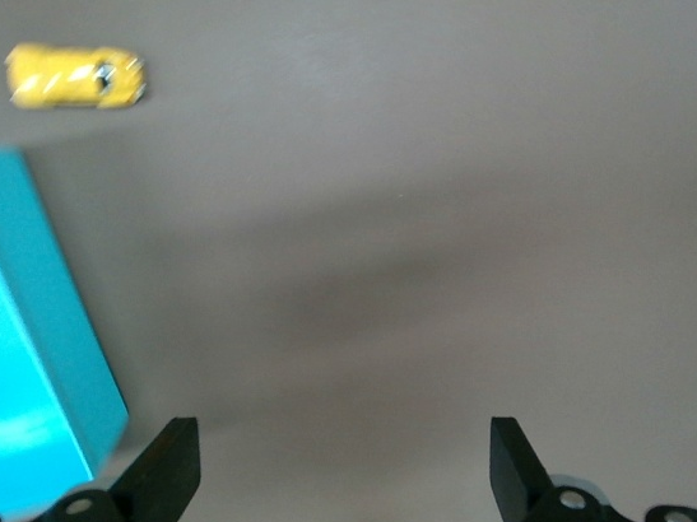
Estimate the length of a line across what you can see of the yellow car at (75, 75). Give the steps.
Actual span ≈ 4.9 cm
Edge pixels: (75, 47), (75, 105)
Span in the image = 105 - 47 = 58 px
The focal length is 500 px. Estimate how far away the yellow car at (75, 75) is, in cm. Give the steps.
Depth = focal length * actual span / span in the image = 500 * 4.9 / 58 = 42.2 cm
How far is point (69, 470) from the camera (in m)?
0.480
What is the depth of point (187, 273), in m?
0.505
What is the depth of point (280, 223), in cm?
50.0
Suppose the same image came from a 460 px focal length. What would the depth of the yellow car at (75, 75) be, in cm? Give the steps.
Depth = focal length * actual span / span in the image = 460 * 4.9 / 58 = 38.9 cm
